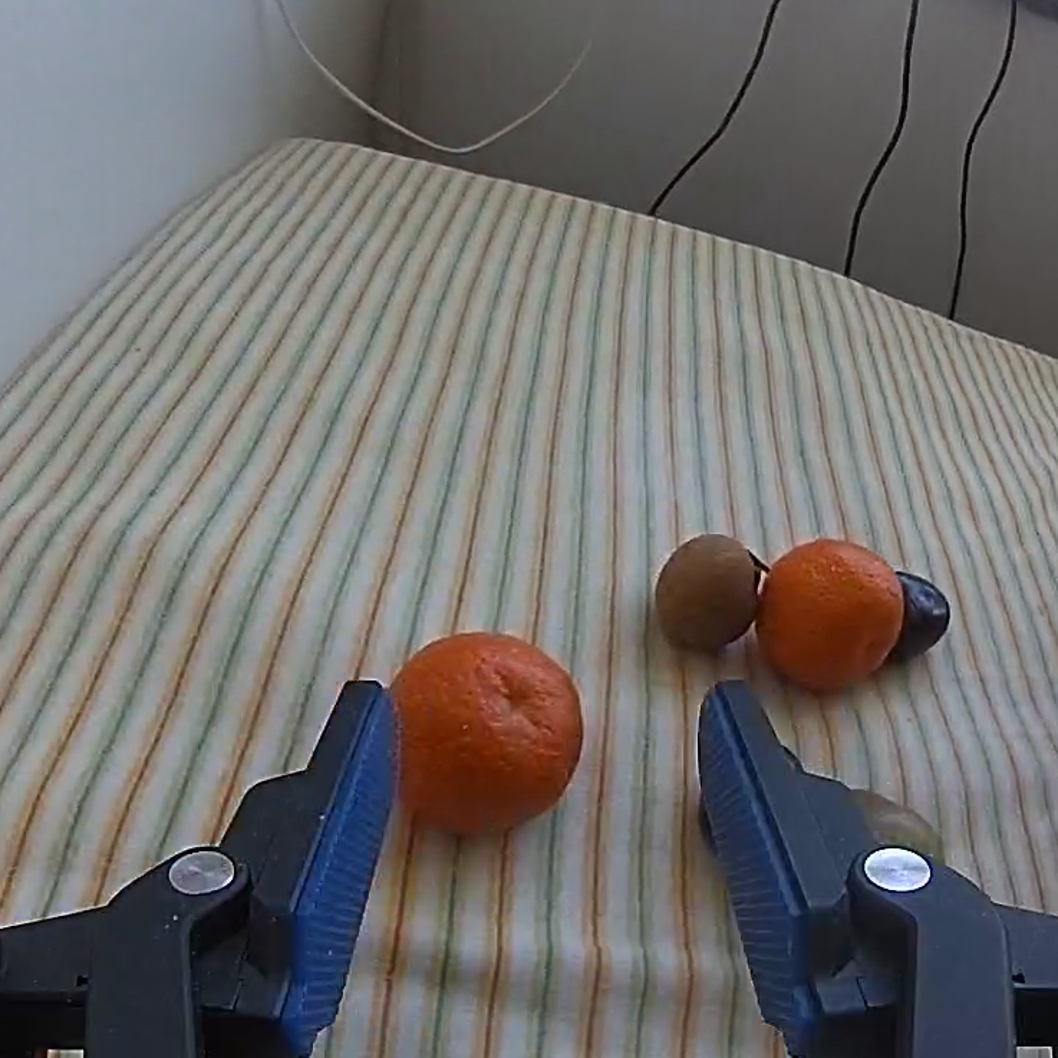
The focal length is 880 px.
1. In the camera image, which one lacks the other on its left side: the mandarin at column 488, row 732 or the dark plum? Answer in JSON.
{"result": "the mandarin"}
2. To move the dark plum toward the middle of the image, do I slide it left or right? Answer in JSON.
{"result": "left"}
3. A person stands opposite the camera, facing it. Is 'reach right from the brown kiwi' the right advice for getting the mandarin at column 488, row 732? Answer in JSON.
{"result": "yes"}
